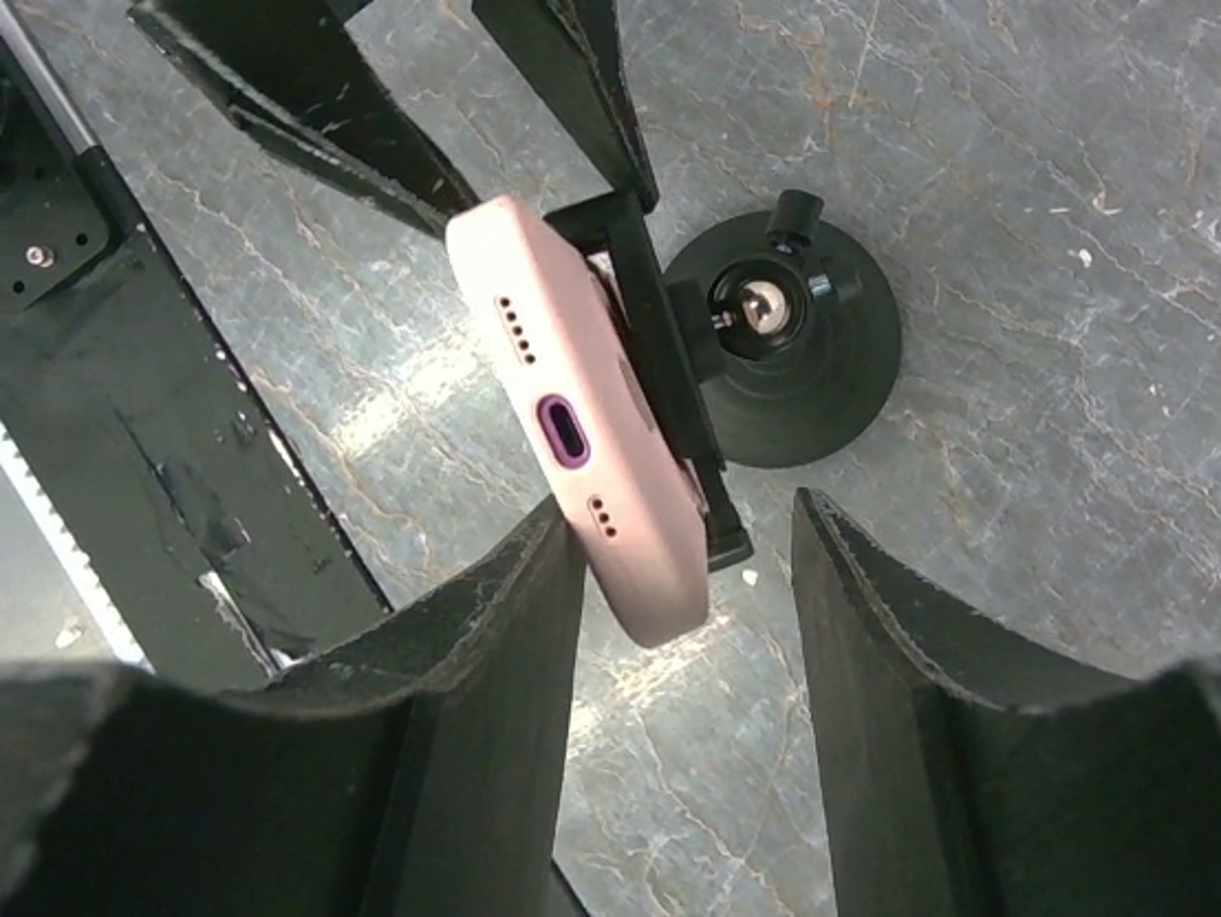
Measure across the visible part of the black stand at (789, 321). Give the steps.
True span ~ 11.0 cm
Edges: (752, 214), (834, 449)
Span in pixels = sqrt((834 - 752)**2 + (449 - 214)**2) = 249 px
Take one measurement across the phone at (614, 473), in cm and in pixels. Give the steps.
True span ~ 7.1 cm
Edges: (499, 199), (682, 632)
Span in pixels = sqrt((682 - 499)**2 + (632 - 199)**2) = 470 px
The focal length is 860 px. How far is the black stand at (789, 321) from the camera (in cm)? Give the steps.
Distance = focal length * true span / span in pixels = 860 * 11.0 / 249 = 38.0 cm
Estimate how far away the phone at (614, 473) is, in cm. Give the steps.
Distance = focal length * true span / span in pixels = 860 * 7.1 / 470 = 13.0 cm
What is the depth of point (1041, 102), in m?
0.376
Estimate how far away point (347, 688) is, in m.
0.070
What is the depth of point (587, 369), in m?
0.127
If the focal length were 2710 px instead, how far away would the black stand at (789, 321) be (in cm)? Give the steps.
Distance = focal length * true span / span in pixels = 2710 * 11.0 / 249 = 119.7 cm
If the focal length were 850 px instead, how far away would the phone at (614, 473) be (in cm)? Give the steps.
Distance = focal length * true span / span in pixels = 850 * 7.1 / 470 = 12.8 cm
